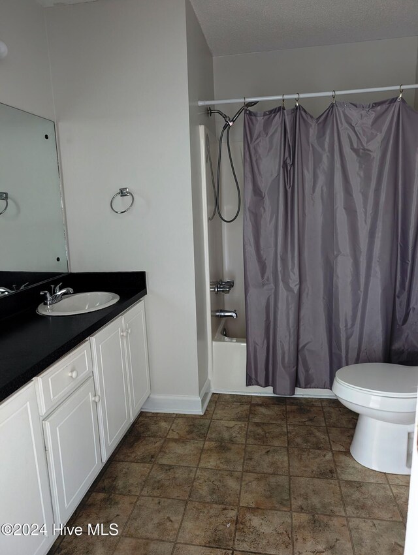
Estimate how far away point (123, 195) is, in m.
2.471
